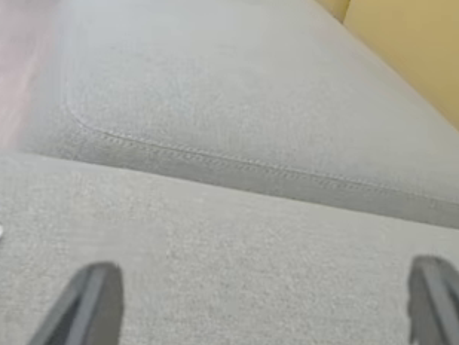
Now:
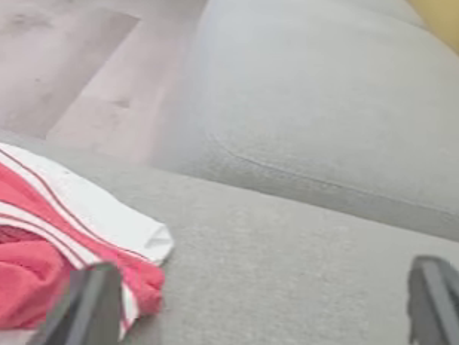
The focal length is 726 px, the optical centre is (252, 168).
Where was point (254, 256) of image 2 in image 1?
[98, 237]
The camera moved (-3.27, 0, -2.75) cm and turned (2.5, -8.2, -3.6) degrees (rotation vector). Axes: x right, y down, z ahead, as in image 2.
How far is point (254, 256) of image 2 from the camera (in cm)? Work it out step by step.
Same point in image 1: (98, 237)
Lens distortion: small
Corrected for the turn = (98, 237) rotated by (-2.5, 8.2, 3.6) degrees = (199, 261)
Parallax in x = 199 − 254 = -55 px
Pixels from centre = 199 − 252 = -53 px
Depth = (focal length × move right − pixels from centre × move ahead) ÷ parallax = (726 × (-3.27) − (-53) × (-2.75)) ÷ (-55) = (-2374.02 − 145.75) ÷ (-55) = -2519.77 ÷ (-55) = 45.8 cm
